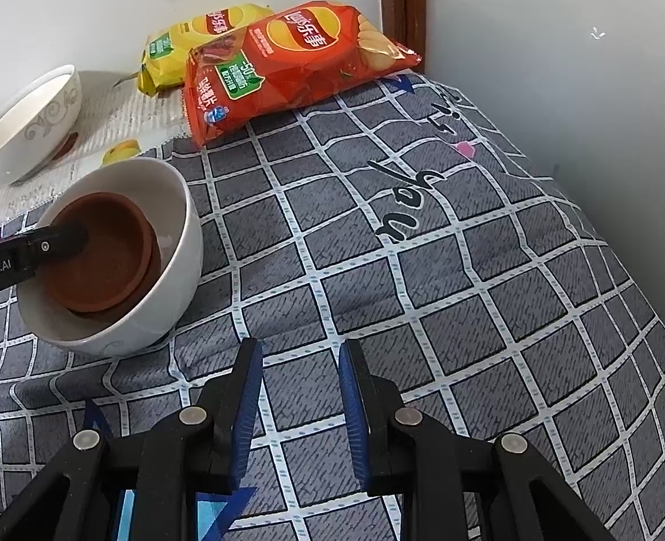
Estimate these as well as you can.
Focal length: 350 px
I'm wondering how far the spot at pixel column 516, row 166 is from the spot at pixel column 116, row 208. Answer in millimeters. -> 299 mm.
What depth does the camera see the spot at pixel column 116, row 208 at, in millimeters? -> 172 mm.
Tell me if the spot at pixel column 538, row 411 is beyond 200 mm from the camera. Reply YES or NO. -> NO.
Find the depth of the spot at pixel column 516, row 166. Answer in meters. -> 0.261 m.
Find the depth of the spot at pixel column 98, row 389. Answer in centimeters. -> 16.4 cm.
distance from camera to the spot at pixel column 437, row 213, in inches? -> 7.6 in.
